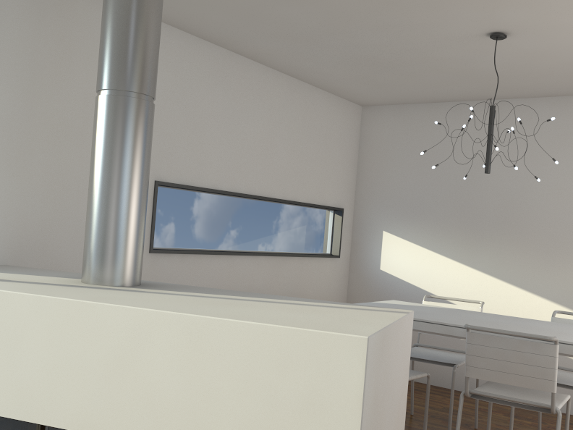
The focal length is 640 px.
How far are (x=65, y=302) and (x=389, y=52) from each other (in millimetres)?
2557

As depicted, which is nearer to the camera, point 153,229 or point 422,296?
point 153,229

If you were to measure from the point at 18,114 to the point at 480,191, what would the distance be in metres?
3.21

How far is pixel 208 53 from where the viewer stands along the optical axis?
3.94 m

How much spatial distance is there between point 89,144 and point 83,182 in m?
0.20

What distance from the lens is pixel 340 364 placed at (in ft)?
5.40

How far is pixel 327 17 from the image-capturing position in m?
3.30

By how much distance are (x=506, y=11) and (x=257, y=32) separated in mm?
1371

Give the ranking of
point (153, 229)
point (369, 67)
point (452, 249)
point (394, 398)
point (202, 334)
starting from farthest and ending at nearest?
point (452, 249), point (369, 67), point (153, 229), point (394, 398), point (202, 334)

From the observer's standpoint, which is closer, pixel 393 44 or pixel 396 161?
pixel 393 44

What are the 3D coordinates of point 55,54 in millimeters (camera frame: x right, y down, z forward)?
(-1092, -757, 3120)

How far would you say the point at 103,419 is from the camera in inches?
74.1

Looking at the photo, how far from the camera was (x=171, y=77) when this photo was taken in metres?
3.70

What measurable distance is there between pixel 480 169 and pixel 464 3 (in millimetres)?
2045

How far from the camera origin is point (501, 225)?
15.2 ft

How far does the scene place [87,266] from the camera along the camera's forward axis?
7.92 feet

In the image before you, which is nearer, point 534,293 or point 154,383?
point 154,383

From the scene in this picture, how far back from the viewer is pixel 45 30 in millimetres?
3073

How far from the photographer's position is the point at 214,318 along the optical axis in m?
1.78

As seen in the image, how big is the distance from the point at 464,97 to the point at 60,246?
3.08 metres

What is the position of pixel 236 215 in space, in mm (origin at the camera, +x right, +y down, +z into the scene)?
(-337, 4, 4342)

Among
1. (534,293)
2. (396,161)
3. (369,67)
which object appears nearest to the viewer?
(369,67)

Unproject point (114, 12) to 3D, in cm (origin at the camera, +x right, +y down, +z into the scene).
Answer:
(-63, -74, 242)
